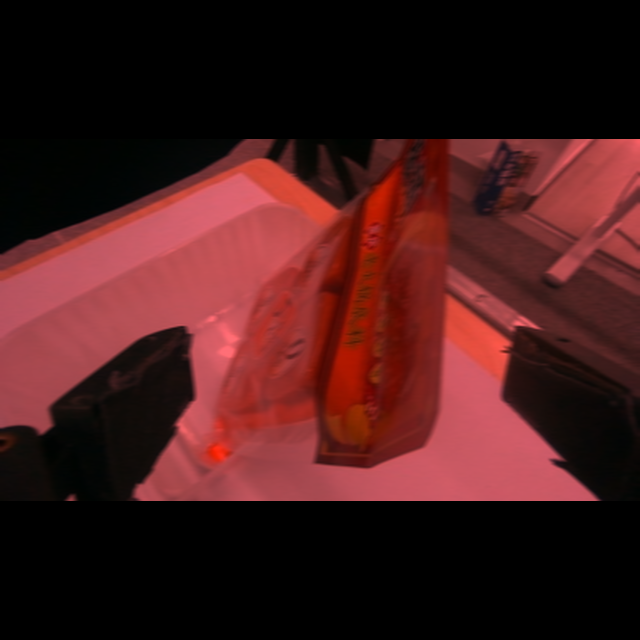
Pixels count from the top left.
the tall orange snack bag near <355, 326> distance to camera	15.6 centimeters
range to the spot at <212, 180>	47.2 centimeters
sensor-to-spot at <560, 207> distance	143.3 centimeters
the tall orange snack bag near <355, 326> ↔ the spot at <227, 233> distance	16.7 centimeters
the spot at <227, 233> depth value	27.2 centimeters
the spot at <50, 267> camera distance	35.3 centimeters
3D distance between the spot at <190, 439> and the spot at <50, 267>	25.8 centimeters
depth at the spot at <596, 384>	6.4 centimeters
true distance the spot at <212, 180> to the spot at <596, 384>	50.6 centimeters
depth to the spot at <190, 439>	26.4 centimeters
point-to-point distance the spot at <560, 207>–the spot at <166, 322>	172.9 centimeters
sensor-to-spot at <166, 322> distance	28.7 centimeters
